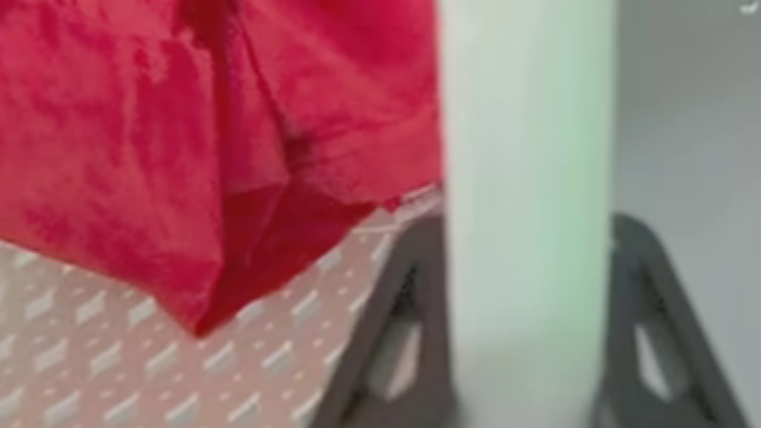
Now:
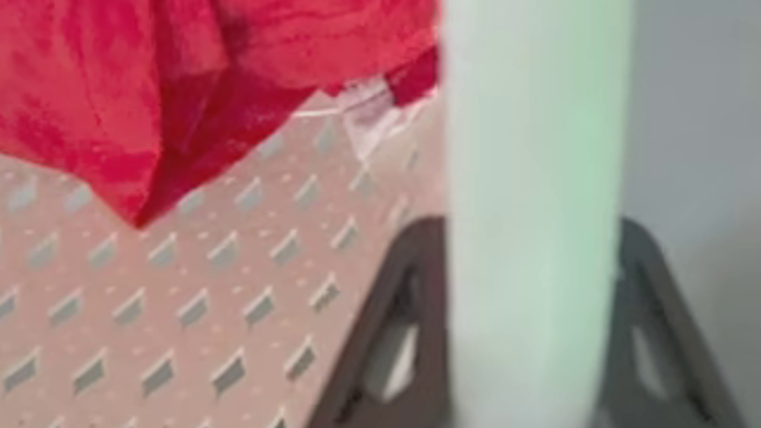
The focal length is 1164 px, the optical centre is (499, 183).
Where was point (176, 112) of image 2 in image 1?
moved
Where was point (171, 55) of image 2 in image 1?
moved
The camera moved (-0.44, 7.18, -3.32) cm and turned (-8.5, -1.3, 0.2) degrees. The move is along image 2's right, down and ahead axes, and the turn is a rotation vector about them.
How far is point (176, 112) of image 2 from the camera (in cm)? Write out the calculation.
Same point in image 1: it moved, so can't triangulate
Estimated depth ~ 22.2 cm
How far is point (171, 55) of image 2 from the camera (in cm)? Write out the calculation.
Same point in image 1: it moved, so can't triangulate
Estimated depth ~ 22.1 cm
